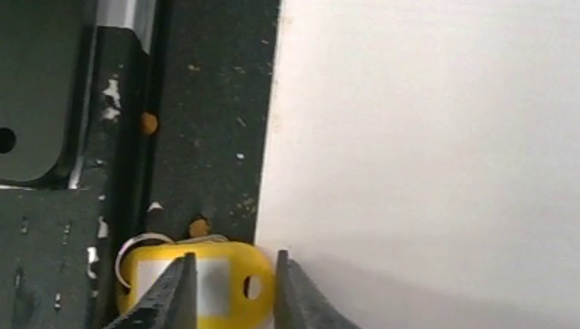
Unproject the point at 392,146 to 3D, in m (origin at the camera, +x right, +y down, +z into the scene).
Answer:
(0.025, -0.004, 0.160)

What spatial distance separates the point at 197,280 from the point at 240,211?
0.025 metres

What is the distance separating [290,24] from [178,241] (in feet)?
0.206

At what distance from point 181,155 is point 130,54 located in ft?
0.097

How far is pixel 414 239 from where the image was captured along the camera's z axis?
156 millimetres

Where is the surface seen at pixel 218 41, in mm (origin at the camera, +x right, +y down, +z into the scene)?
(-20, -33, 171)

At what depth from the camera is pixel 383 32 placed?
0.540 ft

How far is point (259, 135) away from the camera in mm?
166

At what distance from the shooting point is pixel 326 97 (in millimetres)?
162

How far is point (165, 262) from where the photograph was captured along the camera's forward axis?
0.153 meters

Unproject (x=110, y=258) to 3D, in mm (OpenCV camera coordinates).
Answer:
(-45, 23, 154)

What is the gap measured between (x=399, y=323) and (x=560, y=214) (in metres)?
0.047

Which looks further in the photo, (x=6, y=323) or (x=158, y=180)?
(x=158, y=180)

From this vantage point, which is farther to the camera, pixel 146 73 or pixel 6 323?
pixel 146 73

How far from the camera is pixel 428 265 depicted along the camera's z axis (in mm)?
155

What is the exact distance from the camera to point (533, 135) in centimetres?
16.1

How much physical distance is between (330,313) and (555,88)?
0.300 feet

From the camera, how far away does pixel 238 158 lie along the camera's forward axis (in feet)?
0.547

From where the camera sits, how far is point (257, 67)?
0.169 meters
